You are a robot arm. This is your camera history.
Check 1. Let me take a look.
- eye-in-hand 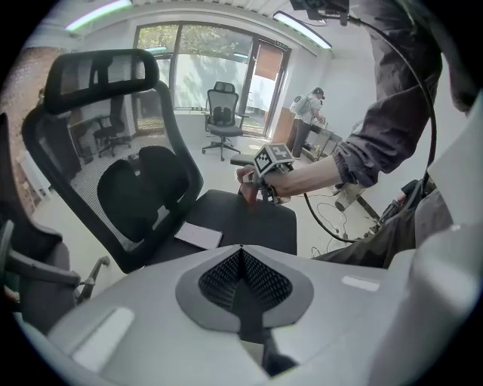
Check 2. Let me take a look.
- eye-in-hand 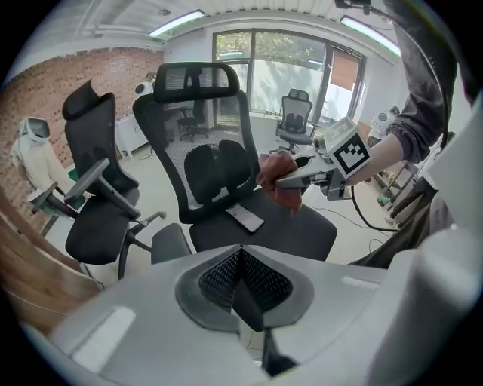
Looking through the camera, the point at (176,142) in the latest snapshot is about 37.2 centimeters away.
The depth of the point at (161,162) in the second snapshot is 35.5 centimeters.
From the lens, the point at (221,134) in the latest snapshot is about 47.0 centimeters away.
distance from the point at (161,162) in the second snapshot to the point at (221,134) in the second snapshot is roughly 27.6 centimeters
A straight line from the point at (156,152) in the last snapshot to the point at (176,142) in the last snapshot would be 8.3 centimeters long.
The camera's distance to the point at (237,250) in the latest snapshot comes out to 9.4 centimeters.
